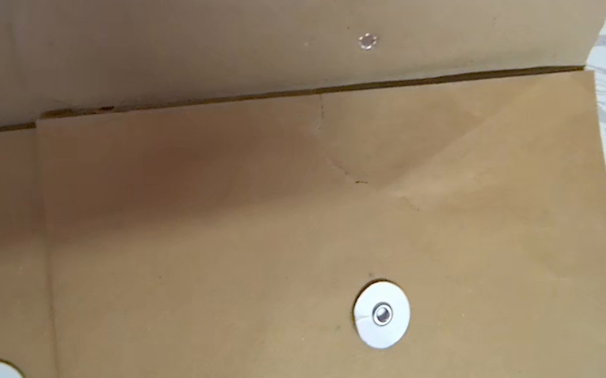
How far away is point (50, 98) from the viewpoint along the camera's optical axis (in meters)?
0.178

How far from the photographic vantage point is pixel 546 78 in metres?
0.210

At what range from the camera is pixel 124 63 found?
0.176m

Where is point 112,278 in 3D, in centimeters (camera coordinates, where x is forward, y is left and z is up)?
(18.6, 6.7, -2.9)

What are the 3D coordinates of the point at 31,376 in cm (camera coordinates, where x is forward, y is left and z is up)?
(18.3, 9.2, -5.9)

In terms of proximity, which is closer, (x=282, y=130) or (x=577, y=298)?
(x=282, y=130)

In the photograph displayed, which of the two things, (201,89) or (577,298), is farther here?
(577,298)

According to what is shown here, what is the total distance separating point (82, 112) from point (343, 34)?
100mm

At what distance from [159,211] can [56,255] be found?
3.6 cm

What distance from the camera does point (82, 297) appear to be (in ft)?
0.604

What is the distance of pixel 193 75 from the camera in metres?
0.184

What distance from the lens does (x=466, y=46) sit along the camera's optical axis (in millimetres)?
197

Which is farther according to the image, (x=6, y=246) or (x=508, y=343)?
(x=508, y=343)

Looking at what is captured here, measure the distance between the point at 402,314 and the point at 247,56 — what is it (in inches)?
4.56

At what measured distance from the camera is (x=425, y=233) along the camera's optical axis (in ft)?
0.668

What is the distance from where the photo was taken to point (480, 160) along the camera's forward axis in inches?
8.07

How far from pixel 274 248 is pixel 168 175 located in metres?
0.048

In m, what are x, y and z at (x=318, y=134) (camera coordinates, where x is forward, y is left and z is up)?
(0.194, -0.007, 0.021)

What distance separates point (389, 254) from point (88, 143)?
0.396 feet

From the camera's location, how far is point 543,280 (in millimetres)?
213
